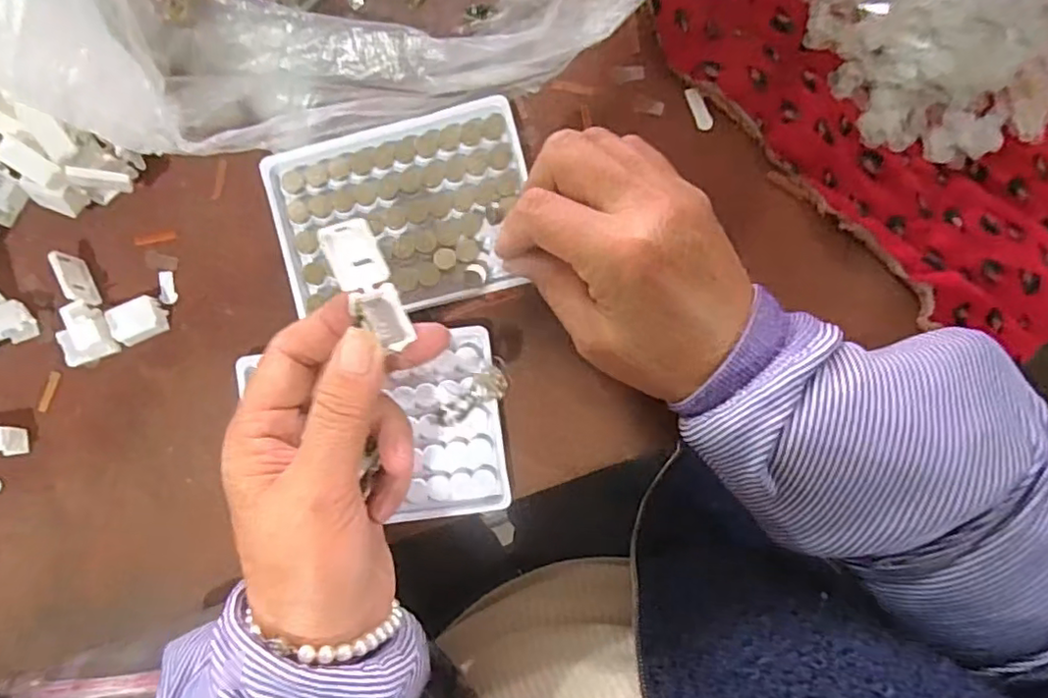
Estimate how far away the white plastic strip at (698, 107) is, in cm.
32.3
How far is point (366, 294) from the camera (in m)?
0.24
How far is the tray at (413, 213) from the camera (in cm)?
31.1
